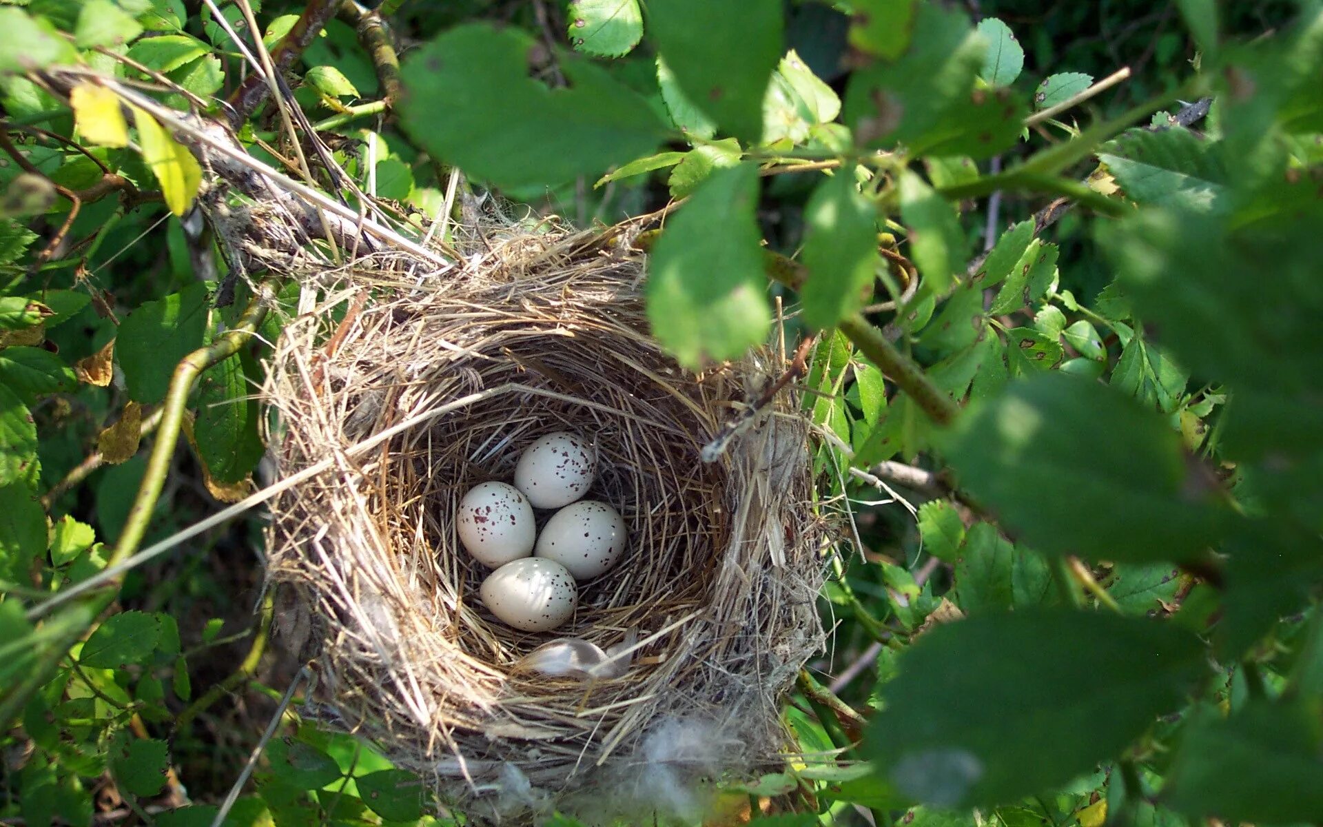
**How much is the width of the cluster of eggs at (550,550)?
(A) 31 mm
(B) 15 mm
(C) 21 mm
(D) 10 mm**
(A)

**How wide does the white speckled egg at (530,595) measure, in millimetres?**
13 mm

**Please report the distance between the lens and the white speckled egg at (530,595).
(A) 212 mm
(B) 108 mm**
(A)

